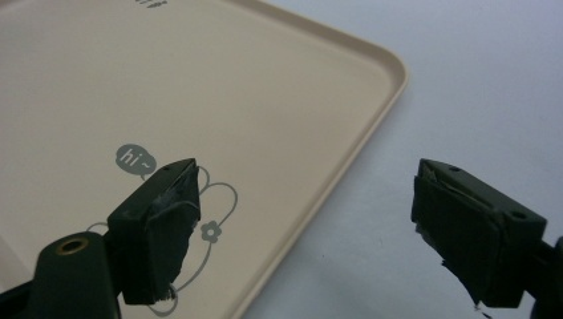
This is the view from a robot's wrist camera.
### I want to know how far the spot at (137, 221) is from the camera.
~6.5 centimetres

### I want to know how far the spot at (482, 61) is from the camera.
~23.7 centimetres

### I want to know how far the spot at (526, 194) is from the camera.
~17.2 centimetres

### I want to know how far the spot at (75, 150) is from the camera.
~19.1 centimetres

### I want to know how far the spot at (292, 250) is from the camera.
~15.6 centimetres

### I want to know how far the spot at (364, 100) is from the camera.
~21.0 centimetres

